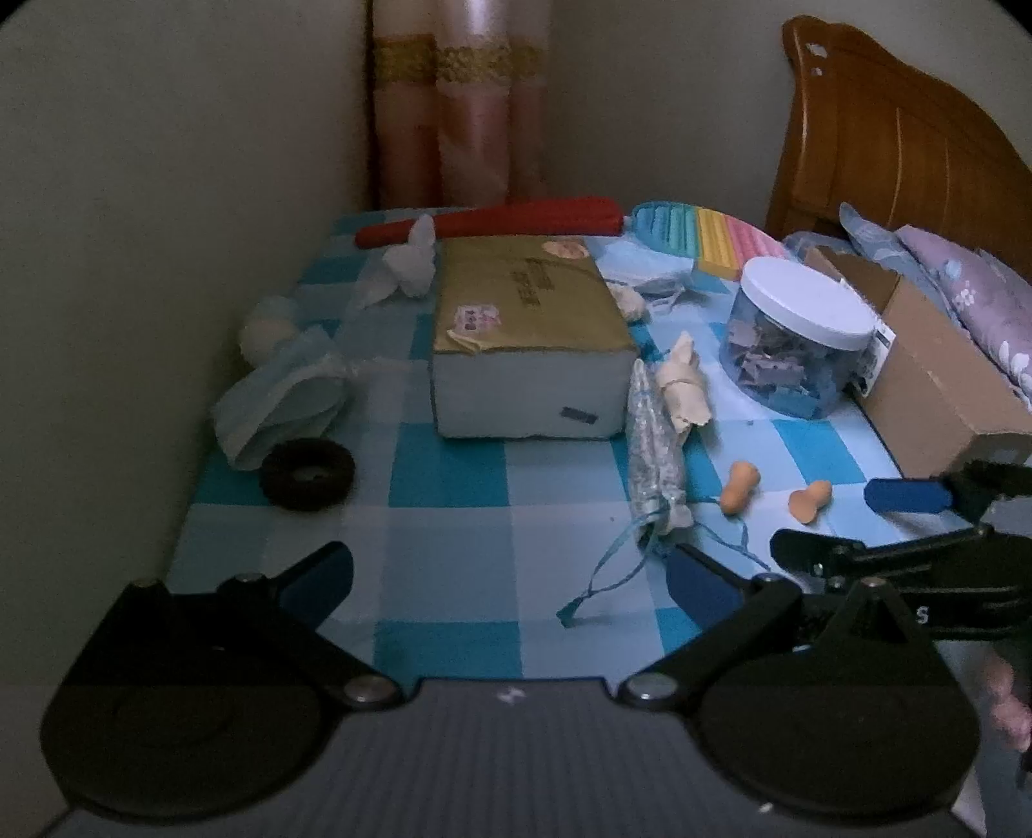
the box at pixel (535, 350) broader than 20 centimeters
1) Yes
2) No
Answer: 2
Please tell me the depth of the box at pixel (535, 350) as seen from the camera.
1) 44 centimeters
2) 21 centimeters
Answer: 2
